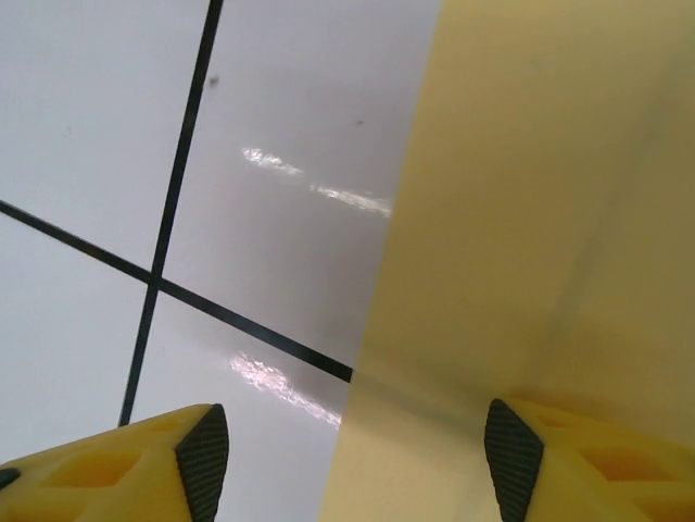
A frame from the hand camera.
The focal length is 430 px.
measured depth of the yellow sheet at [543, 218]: 3 inches
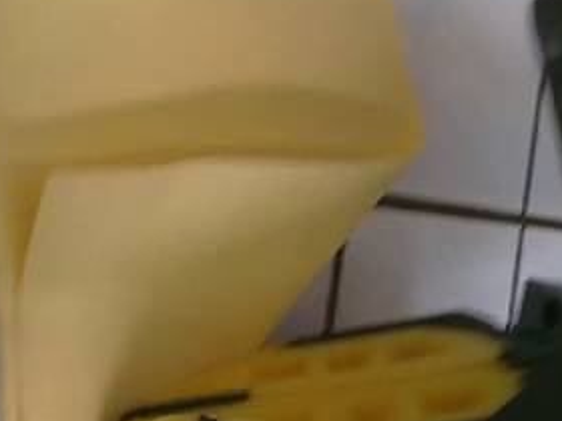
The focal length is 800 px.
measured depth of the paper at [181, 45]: 5 inches
